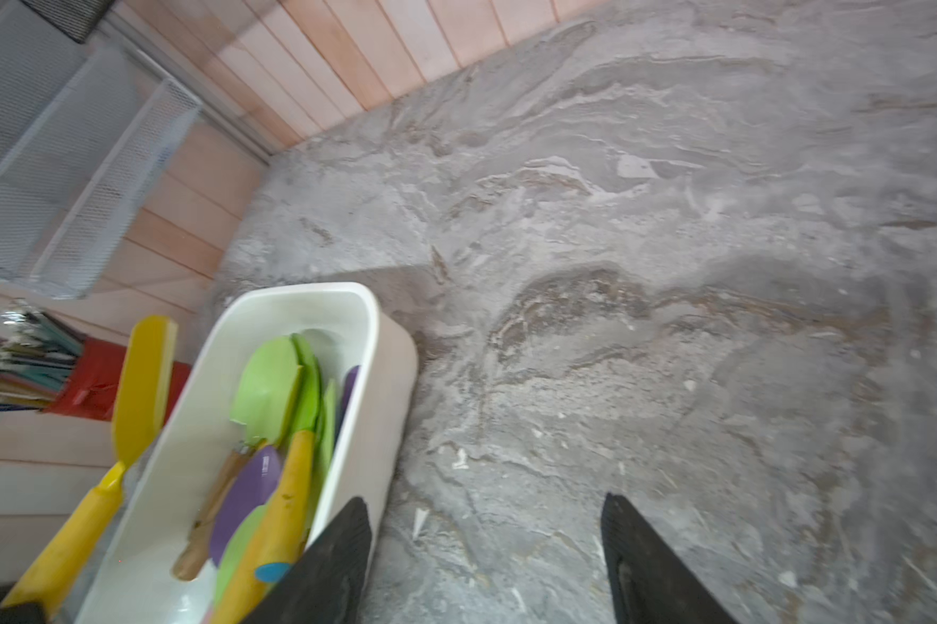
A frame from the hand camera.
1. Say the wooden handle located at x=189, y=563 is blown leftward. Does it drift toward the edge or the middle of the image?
the edge
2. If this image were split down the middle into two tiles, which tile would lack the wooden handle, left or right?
right
